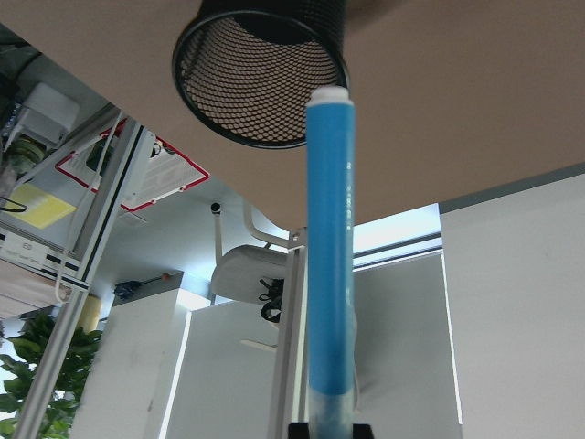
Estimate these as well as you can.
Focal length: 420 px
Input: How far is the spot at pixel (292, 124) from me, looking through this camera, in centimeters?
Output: It's about 25.5 centimeters away.
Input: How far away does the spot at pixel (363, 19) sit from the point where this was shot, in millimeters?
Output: Somewhere near 281 millimeters.
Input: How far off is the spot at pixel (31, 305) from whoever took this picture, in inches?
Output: It's 40.4 inches away.
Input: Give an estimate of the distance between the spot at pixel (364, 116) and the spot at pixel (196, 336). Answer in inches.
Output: My estimate is 102.3 inches.
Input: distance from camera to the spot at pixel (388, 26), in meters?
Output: I'd estimate 0.283 meters.
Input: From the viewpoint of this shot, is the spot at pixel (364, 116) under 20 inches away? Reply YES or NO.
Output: YES
